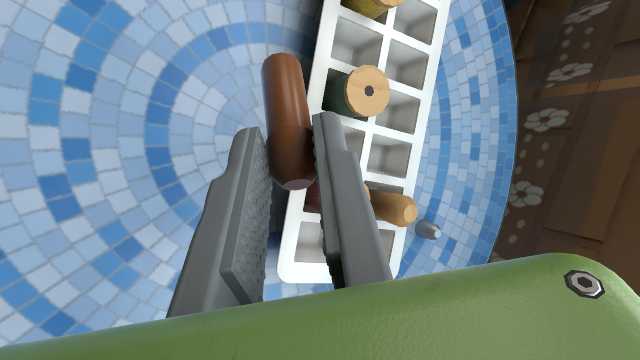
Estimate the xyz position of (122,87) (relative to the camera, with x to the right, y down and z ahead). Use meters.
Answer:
(-0.119, -0.056, 0.185)

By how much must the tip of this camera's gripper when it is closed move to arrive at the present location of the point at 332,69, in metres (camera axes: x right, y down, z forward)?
(0.022, -0.050, 0.066)

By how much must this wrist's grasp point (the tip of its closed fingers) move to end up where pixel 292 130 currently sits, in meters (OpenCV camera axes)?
(0.002, 0.006, -0.021)

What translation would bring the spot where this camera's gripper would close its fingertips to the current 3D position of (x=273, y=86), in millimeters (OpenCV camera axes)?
(-7, -15, -11)

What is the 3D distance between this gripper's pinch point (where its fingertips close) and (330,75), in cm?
9.3

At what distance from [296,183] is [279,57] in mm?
59

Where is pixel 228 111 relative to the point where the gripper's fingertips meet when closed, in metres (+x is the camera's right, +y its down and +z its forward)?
(-0.050, -0.022, 0.069)

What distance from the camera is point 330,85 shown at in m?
0.218

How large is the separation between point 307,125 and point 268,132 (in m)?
0.017

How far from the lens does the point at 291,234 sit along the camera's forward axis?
0.681ft

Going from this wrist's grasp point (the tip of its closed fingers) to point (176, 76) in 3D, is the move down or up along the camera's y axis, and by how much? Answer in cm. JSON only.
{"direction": "up", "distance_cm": 4.1}

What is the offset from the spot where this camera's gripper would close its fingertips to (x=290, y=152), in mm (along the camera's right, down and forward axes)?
(2, 15, -25)

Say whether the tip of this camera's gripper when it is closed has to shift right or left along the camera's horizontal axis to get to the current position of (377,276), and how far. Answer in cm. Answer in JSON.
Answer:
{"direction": "right", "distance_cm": 2.5}

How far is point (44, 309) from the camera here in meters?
0.181

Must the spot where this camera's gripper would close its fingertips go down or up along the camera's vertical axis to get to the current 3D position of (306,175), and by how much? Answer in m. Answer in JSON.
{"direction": "down", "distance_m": 0.024}

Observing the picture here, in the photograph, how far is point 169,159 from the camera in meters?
0.200

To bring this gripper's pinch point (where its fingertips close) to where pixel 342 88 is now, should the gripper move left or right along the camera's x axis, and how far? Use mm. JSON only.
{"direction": "right", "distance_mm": 28}

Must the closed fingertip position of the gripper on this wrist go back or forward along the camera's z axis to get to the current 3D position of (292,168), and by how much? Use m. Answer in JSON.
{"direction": "back", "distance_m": 0.025}

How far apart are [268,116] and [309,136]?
2.1 centimetres

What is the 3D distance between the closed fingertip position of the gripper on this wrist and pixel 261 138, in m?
0.023
